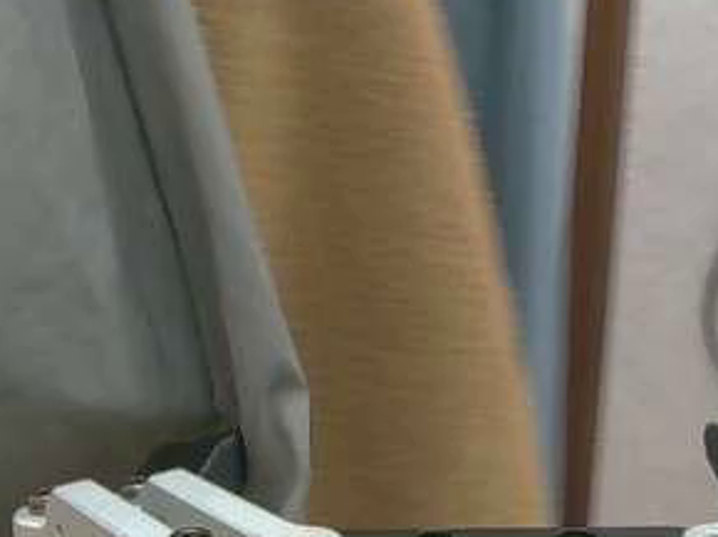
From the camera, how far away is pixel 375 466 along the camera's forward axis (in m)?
0.26

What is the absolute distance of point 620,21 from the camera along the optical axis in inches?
31.98

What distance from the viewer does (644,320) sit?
159.4 cm

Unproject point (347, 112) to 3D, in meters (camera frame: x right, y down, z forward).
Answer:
(-0.003, -0.040, 0.251)

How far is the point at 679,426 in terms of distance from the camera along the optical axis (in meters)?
1.58

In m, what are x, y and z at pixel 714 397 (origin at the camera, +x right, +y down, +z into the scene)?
(0.577, 0.210, 1.555)

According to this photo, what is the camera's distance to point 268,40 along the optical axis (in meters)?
0.25

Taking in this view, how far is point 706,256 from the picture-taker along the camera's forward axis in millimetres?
1533

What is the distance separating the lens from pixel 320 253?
253 millimetres

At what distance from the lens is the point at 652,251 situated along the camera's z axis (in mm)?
1573

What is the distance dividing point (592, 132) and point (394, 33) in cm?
61.5

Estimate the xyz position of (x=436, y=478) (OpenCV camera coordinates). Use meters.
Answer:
(0.021, 0.055, 0.260)

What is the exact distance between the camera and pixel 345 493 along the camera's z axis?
26.0cm
